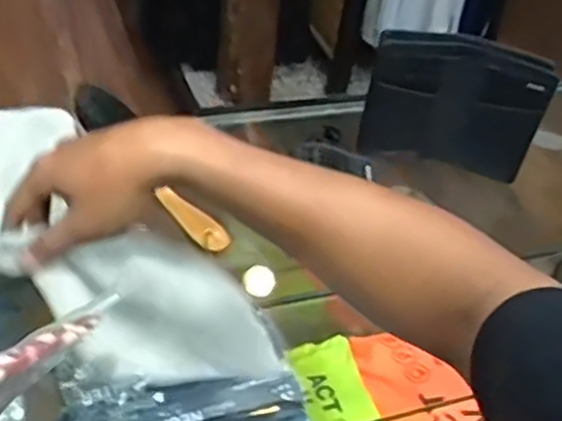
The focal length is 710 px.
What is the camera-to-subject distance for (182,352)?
50.4cm

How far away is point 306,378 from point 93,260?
0.573 meters

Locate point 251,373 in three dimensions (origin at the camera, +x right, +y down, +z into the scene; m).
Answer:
(-0.021, 0.118, 0.512)

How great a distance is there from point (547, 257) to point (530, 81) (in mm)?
524

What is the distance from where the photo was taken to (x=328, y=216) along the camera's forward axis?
44.0 centimetres

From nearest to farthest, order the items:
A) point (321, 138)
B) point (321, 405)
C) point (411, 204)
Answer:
point (411, 204) → point (321, 138) → point (321, 405)

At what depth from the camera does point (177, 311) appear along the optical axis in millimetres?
493

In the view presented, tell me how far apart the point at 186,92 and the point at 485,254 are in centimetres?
259.5

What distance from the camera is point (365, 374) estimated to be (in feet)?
3.316

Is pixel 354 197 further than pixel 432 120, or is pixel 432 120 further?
pixel 432 120

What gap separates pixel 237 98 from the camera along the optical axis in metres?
2.771

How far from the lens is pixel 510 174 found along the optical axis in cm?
74.2

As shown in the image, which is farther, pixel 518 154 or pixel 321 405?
pixel 321 405

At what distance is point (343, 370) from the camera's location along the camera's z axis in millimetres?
1013

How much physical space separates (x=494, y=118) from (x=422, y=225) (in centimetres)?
29.7

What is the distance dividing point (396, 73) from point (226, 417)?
1.339ft

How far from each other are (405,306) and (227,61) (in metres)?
2.374

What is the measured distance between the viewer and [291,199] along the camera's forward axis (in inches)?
17.24

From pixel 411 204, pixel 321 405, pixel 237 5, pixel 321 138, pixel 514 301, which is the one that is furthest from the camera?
pixel 237 5

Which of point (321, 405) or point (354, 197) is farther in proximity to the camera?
point (321, 405)

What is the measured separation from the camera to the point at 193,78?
2.878 metres

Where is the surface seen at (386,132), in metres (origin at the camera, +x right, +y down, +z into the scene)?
(0.110, -0.081, 0.741)

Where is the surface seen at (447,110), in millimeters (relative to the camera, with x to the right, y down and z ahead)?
(163, -98, 698)
